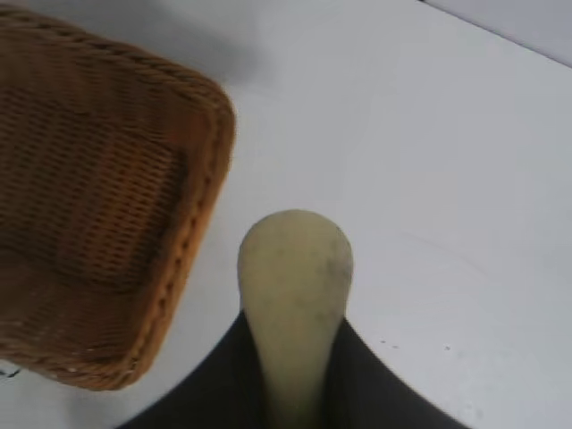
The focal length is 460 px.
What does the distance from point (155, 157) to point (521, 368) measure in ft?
0.99

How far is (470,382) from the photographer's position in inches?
12.79

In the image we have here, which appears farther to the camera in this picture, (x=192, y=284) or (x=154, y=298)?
(x=192, y=284)

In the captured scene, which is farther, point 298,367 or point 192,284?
point 192,284

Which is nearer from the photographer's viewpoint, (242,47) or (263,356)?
(263,356)

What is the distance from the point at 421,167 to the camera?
0.34 meters

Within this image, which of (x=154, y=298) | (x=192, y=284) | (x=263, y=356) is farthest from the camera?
(x=192, y=284)

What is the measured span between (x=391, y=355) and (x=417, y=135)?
0.16 m

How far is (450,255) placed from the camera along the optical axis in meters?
0.33

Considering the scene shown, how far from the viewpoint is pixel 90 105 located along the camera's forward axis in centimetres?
31.8

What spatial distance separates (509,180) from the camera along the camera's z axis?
340 millimetres

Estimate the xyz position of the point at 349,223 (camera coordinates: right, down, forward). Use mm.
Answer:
(44, 14, 333)

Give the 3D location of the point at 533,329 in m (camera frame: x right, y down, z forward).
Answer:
(0.174, 0.089, 0.330)

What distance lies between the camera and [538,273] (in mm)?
334

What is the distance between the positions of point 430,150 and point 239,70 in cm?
15.4

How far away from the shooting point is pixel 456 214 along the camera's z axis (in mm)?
336

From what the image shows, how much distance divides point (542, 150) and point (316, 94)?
172mm

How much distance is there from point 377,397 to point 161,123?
26.9cm

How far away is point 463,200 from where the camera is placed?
0.34m

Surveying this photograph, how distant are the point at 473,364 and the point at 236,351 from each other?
0.952ft

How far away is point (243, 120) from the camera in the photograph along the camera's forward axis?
0.34 metres

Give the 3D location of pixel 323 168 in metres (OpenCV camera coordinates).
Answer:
(0.025, -0.027, 0.336)

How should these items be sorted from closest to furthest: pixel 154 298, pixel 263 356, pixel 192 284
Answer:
pixel 263 356 < pixel 154 298 < pixel 192 284
